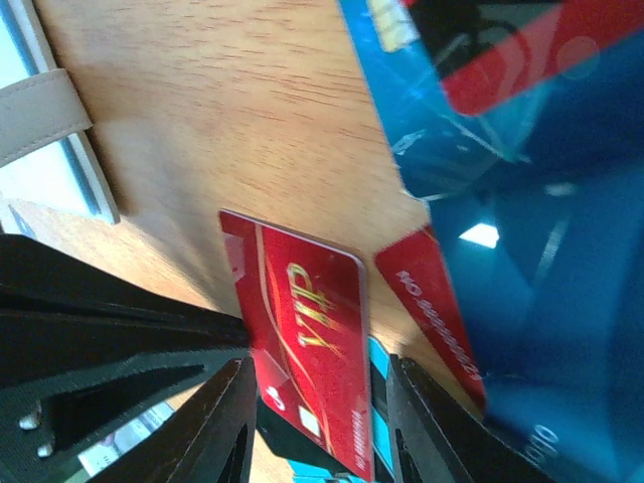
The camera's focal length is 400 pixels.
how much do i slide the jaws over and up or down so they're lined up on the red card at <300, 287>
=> Left by 0.6 cm, up by 1.4 cm.
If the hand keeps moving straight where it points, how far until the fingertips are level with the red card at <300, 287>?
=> 2.0 cm.
